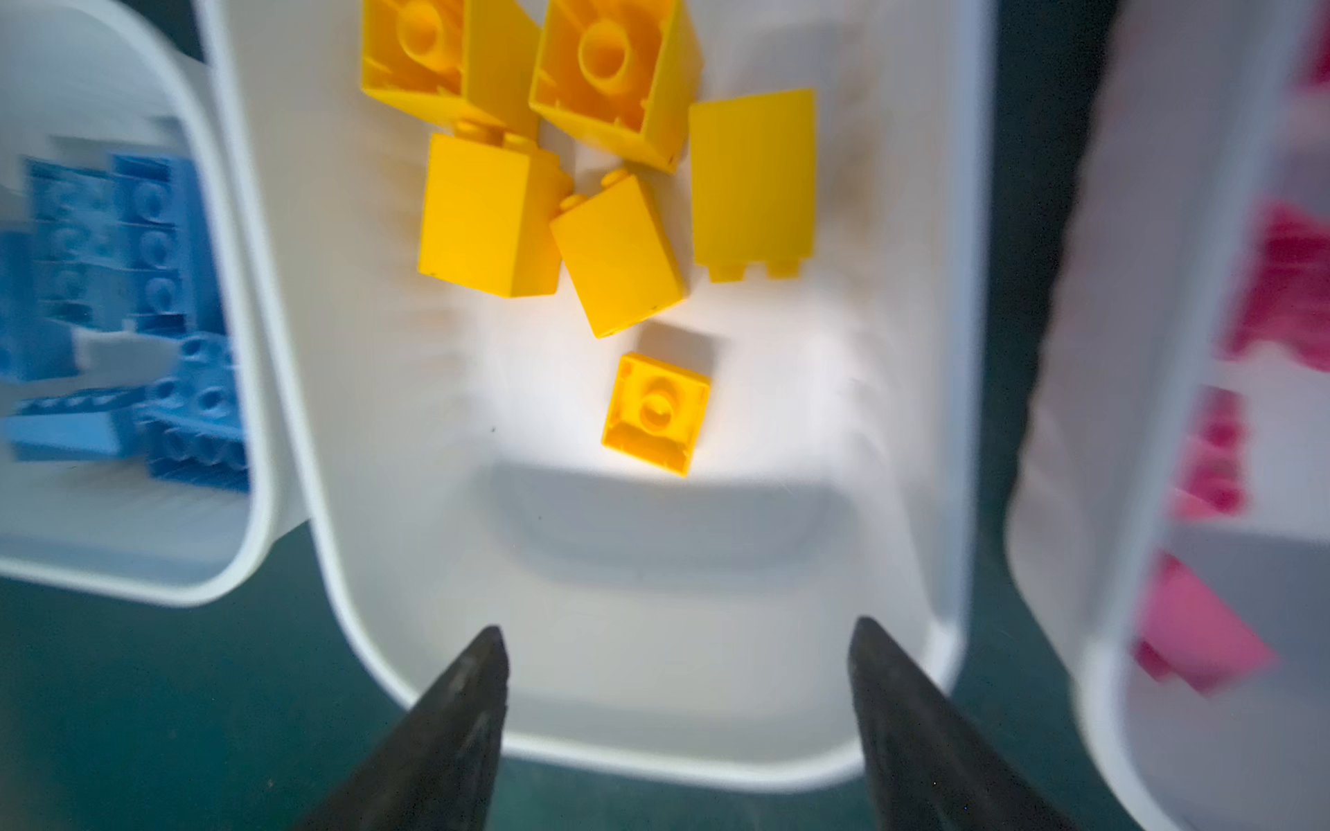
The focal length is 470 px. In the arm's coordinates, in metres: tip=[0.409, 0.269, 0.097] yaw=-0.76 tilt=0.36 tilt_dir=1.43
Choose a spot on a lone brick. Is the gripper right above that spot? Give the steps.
Lone brick: pixel (656, 413)
Spot straight below the gripper: (709, 489)
Error right in the image ~ -0.017 m
Error up in the image ~ 0.029 m
Image right, in the arm's axes = (cos(yaw), sin(yaw)) = (cos(-0.76), sin(-0.76)) = (0.725, -0.689)
Image up, in the arm's axes = (-sin(yaw), cos(yaw)) = (0.689, 0.725)
Move = error right * image right + error up * image up = -0.017 * (0.725, -0.689) + 0.029 * (0.689, 0.725) = (0.008, 0.033) m
New position = tip + move = (0.409, 0.269) + (0.008, 0.033) = (0.417, 0.302) m
Distance to move = sqrt(0.008**2 + 0.033**2) = 0.034 m
Lined up (within 0.02 m)? 0.034 >= 0.02, so no
